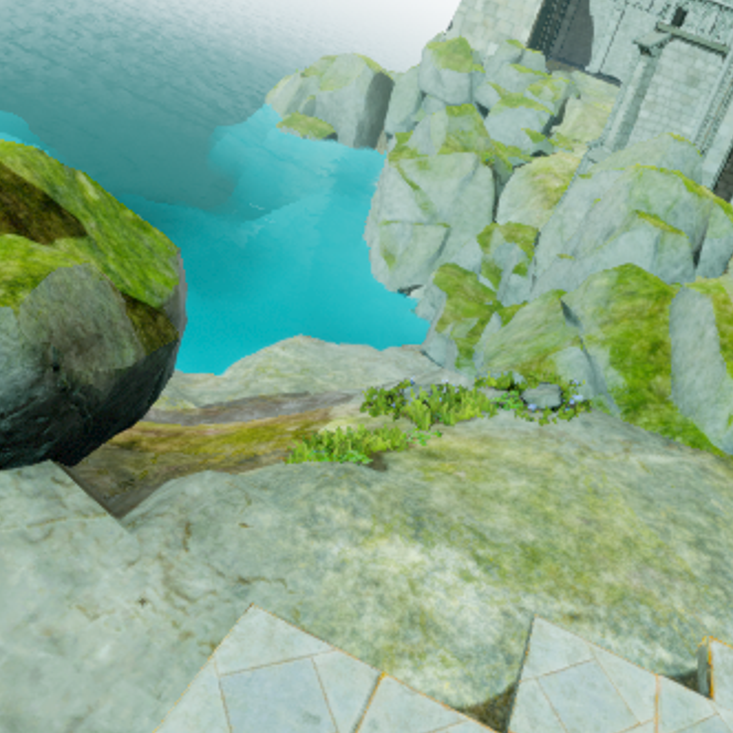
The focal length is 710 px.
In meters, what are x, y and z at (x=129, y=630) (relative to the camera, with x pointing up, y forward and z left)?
(-1.83, 5.90, 1.65)

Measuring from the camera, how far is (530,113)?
41.3 metres

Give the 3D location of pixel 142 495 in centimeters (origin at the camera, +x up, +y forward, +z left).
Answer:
(-114, 749, 205)

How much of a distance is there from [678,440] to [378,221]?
21988mm

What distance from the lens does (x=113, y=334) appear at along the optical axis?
6604 millimetres

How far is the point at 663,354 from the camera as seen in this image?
12.4 m

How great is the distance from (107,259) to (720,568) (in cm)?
746

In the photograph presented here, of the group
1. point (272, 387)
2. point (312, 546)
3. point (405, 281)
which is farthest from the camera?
point (405, 281)

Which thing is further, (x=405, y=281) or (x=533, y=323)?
(x=405, y=281)

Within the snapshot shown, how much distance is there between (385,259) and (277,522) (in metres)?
23.9

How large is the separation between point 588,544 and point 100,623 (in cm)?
477

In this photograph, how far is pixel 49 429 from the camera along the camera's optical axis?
6.27 metres

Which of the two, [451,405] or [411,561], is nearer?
[411,561]

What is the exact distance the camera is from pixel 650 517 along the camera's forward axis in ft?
28.2

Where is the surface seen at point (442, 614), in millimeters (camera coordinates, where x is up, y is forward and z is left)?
(-2134, 6703, -729)

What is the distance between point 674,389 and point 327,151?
127 ft

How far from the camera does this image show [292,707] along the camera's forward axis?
5.56 metres

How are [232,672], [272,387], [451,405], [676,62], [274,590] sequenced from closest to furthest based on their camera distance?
[232,672] → [274,590] → [451,405] → [272,387] → [676,62]

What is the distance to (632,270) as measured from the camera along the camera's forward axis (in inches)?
559

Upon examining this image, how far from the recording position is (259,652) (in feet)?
19.2

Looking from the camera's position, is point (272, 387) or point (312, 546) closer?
point (312, 546)

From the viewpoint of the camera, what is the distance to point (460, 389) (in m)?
11.0

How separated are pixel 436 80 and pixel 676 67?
24.7 meters
